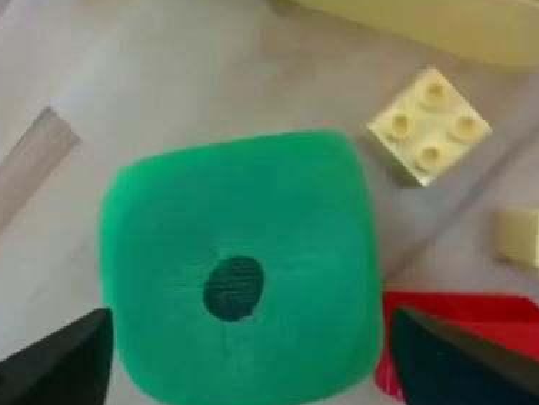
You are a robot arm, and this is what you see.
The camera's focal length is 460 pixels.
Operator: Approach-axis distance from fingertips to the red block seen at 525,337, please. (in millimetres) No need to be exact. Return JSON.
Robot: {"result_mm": 46}
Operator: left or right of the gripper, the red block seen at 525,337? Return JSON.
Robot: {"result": "right"}
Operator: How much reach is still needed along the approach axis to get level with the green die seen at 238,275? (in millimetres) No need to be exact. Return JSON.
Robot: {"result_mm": 21}
